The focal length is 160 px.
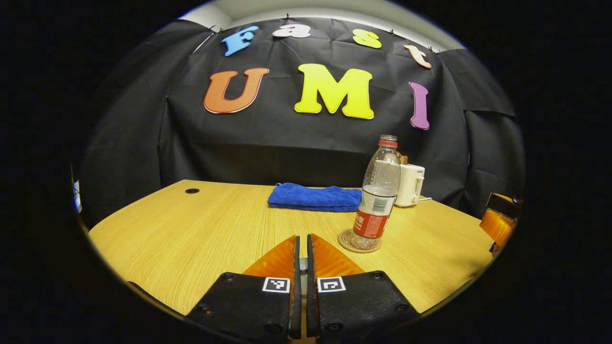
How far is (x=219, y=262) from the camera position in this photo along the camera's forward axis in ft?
0.528

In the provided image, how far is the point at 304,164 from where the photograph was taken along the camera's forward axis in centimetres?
58.5

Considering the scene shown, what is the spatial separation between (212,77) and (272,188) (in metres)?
0.692

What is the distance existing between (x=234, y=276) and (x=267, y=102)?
2.084 feet

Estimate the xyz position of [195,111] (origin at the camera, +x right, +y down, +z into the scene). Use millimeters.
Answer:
(-494, -323, 504)

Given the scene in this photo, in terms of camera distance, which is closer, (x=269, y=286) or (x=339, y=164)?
(x=269, y=286)

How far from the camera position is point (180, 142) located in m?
0.532

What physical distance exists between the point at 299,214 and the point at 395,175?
26.0 centimetres

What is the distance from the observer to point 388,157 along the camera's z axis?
19.2cm

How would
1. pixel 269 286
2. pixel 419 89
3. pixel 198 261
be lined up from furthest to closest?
pixel 419 89 → pixel 198 261 → pixel 269 286

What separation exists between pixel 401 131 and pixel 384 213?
587mm

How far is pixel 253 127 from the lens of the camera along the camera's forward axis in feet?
1.788

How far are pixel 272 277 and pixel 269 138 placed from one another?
1.778 ft

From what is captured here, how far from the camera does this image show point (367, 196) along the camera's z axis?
0.210 metres

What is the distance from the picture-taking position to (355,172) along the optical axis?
615mm

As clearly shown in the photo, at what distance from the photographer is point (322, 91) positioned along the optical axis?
54.5cm

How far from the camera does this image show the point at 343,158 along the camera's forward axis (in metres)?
0.590

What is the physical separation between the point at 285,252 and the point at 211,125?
0.637 meters

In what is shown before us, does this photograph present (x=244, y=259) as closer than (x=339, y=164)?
Yes

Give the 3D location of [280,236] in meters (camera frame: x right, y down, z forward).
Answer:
(-0.045, 0.136, 0.267)

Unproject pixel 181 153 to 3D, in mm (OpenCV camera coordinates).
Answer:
(-581, -109, 543)

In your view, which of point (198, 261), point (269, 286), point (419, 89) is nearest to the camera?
point (269, 286)
